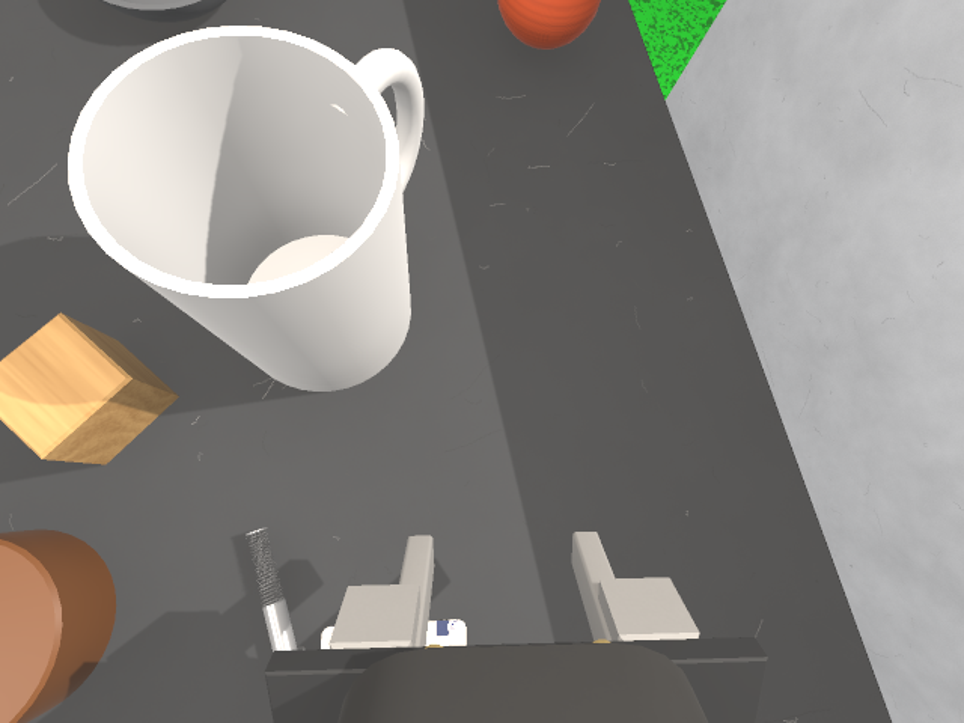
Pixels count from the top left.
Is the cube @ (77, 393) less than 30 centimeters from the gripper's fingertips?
Yes.
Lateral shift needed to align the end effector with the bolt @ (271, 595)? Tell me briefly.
I'd say 8.2 centimeters left.
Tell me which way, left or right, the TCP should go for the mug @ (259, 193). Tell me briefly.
Left, judging by the image.
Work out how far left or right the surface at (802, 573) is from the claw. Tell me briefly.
13.1 centimeters right.
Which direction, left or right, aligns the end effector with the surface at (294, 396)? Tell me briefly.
The surface at (294, 396)? left.
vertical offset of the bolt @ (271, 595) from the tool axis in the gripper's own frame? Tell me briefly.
Target offset 3.3 centimeters down.
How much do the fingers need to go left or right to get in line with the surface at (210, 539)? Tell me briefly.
Maybe 11.0 centimeters left.
